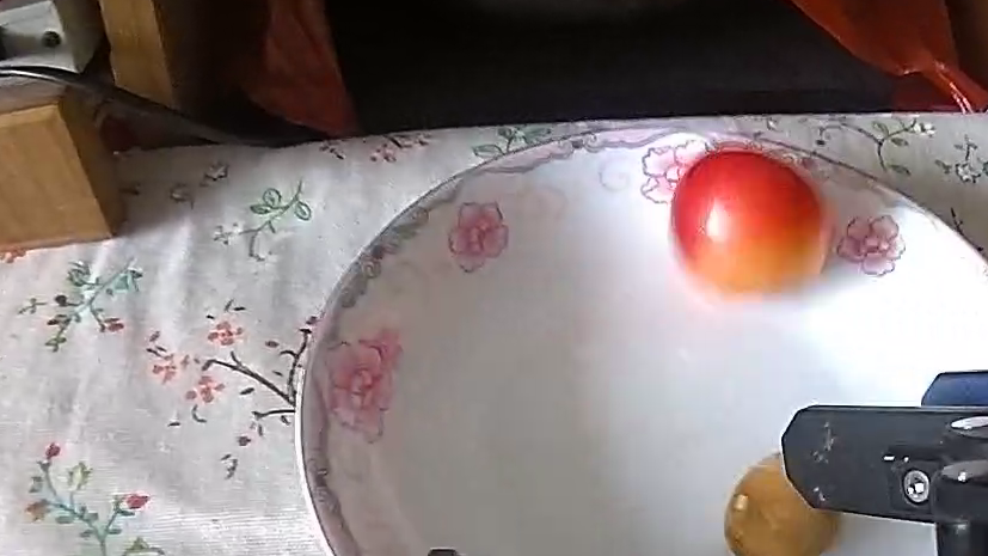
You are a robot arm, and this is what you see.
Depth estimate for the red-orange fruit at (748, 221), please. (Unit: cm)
Looks like 23.3 centimeters.
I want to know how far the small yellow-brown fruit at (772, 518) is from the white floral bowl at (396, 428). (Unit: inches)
Somewhere around 3.6 inches.
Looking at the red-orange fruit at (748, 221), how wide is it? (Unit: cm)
The red-orange fruit at (748, 221): about 4.4 centimeters.
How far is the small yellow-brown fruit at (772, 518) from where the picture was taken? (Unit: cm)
19.5 centimeters, roughly.
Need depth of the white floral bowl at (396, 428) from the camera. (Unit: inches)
Roughly 8.3 inches.
